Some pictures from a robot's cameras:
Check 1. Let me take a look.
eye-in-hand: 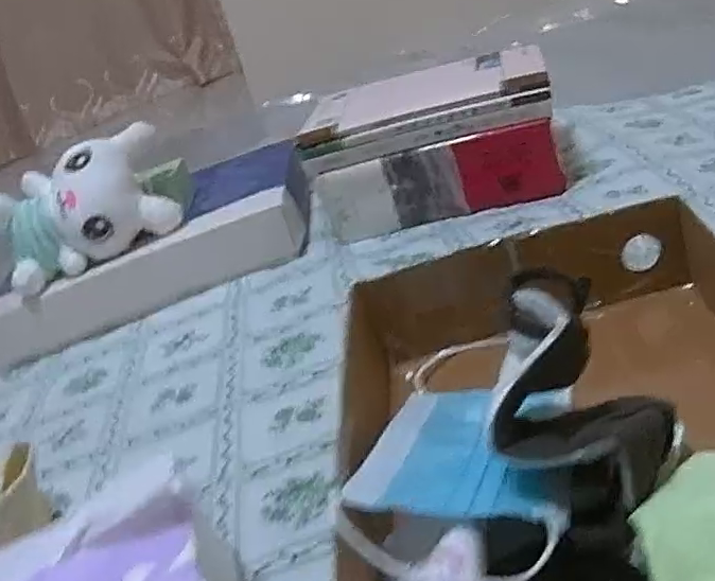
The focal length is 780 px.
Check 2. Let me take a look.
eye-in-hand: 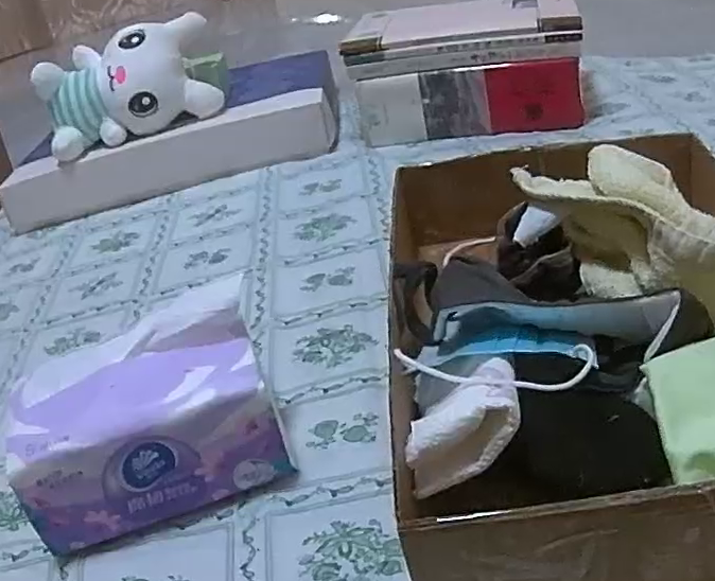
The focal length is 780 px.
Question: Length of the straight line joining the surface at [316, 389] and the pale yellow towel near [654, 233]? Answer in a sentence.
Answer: The surface at [316, 389] and the pale yellow towel near [654, 233] sit about 20.4 centimeters from each other.

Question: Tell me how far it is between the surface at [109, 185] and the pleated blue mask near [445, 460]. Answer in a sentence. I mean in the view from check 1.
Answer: The vector from the surface at [109, 185] to the pleated blue mask near [445, 460] has a length of 50.3 centimeters.

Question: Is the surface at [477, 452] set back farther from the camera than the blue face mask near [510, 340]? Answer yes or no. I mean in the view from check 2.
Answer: no

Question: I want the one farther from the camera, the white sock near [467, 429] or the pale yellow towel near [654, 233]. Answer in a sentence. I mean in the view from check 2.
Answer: In terms of distance to the camera, between the white sock near [467, 429] and the pale yellow towel near [654, 233] the larger belongs to the pale yellow towel.

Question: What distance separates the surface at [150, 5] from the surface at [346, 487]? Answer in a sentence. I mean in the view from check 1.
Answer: The actual distance between the surface at [150, 5] and the surface at [346, 487] is close to 212.3 centimeters.

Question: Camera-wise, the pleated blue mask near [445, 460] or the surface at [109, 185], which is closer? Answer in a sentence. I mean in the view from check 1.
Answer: For the pleated blue mask near [445, 460] versus the surface at [109, 185], closer to the camera is the pleated blue mask near [445, 460].

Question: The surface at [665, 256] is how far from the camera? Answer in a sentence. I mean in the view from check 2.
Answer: In camera coordinates, the surface at [665, 256] has a depth of 37.0 centimeters.

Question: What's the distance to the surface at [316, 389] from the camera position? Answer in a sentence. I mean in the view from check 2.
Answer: The camera is separated from the surface at [316, 389] by 45.1 centimeters.

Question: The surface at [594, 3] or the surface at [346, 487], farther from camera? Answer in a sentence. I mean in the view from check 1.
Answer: Of the pair the surface at [594, 3] and the surface at [346, 487], the one farther out is the surface at [594, 3].

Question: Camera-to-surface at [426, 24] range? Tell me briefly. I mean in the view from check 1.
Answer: The surface at [426, 24] sits 151.5 centimeters from the camera.

